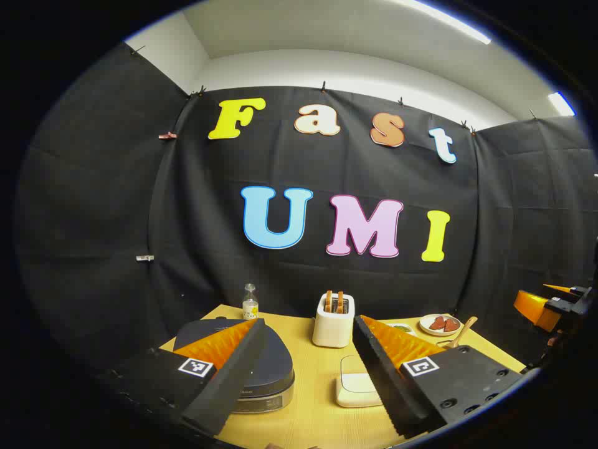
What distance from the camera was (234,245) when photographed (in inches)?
35.56

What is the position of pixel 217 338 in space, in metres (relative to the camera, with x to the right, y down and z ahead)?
(-0.053, 0.081, 0.098)

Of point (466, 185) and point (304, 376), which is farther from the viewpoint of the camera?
point (466, 185)

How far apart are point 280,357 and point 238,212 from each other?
74.2 cm

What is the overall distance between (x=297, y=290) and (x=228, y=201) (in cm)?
58.0

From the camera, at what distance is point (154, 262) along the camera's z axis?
0.846 m

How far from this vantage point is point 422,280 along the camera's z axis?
81.5 centimetres

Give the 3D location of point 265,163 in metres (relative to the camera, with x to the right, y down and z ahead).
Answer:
(-0.167, -0.338, 0.918)

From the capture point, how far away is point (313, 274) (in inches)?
34.50

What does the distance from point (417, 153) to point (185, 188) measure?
122.0cm

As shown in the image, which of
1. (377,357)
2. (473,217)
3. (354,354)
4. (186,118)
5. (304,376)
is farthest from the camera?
(186,118)

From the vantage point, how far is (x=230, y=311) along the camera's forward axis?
81.7cm

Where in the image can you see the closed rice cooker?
(249,368)

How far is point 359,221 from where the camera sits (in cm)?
86.9

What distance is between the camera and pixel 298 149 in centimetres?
90.9

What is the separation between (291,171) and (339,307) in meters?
0.691

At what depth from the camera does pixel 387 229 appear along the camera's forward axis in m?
0.851
